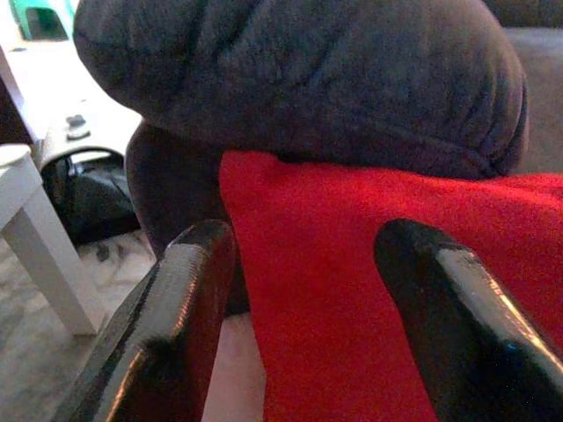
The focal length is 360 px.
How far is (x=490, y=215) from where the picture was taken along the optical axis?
0.439 feet

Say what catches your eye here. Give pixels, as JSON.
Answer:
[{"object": "pillow", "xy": [352, 291]}]

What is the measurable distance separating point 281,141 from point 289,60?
0.039m

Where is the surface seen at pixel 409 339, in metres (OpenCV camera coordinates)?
(0.031, 0.033, 0.089)

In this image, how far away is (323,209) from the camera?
6.05 inches

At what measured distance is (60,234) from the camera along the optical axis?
1.714ft

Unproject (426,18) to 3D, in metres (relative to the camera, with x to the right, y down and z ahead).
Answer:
(0.060, -0.082, 0.150)

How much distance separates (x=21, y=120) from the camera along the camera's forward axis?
2.762ft

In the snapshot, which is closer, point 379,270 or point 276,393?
point 379,270

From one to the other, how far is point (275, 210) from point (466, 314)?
0.109 metres

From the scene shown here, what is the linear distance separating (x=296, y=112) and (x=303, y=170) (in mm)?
28

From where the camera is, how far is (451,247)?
7.5cm

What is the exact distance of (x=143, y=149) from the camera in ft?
0.697

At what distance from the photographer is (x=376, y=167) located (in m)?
0.178

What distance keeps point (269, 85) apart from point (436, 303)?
11.3 cm

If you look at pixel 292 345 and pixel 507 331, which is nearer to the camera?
pixel 507 331

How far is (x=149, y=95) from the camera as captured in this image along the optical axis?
0.159 metres

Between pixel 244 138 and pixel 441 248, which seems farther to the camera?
pixel 244 138
